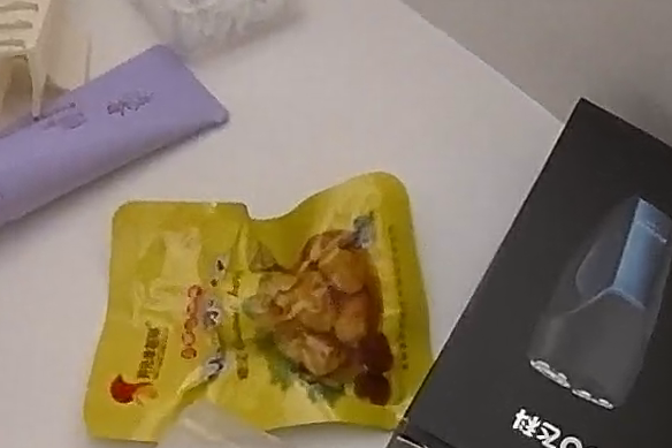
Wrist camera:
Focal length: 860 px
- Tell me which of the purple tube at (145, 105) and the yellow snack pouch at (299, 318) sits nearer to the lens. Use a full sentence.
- Of the two, the purple tube at (145, 105) and the yellow snack pouch at (299, 318), the one nearest the camera is the yellow snack pouch.
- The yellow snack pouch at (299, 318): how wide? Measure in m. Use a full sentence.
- Width-wise, the yellow snack pouch at (299, 318) comes in at 0.070 m.
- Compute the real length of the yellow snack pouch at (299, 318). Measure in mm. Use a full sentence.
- Based on the photo, the length of the yellow snack pouch at (299, 318) is estimated at 103 mm.
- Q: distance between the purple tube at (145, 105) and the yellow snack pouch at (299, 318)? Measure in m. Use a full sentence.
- In the real scene, the purple tube at (145, 105) and the yellow snack pouch at (299, 318) are separated by 0.103 m, point to point.
